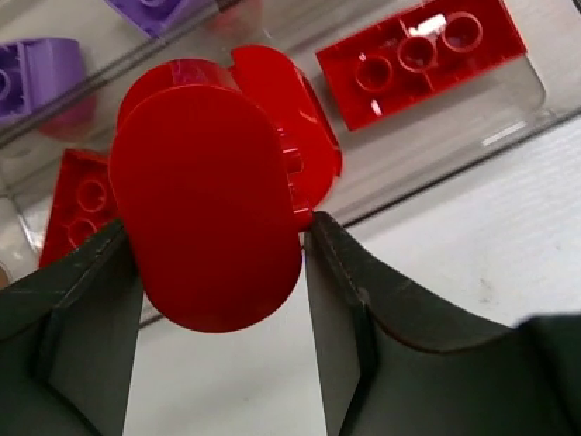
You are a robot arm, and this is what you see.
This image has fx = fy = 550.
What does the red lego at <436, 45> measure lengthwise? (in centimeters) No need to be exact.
Approximately 6 cm.
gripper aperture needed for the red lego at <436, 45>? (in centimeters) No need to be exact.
Just about 3 cm.
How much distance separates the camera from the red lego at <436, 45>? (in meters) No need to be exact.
Approximately 0.18 m.
